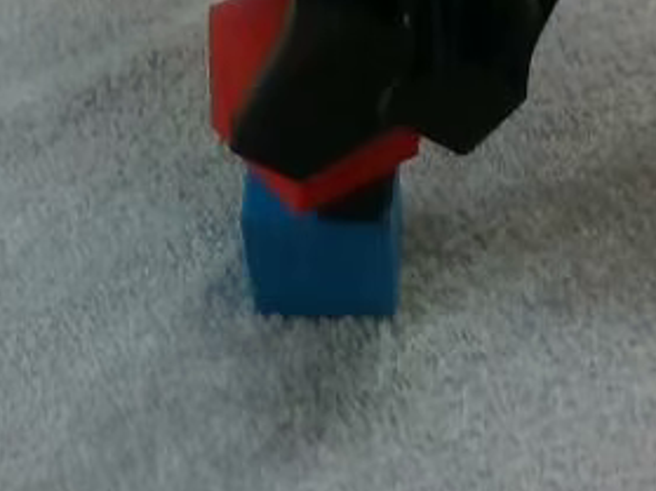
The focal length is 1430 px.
Query: What's the depth to the point at column 386, row 360? Reply in plain English.
Result: Estimated at 38.0 cm.
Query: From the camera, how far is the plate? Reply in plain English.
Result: I can't see the plate here.
Query: is the point at column 125, row 478 further away than 50 cm from cam
True or false?
Result: False
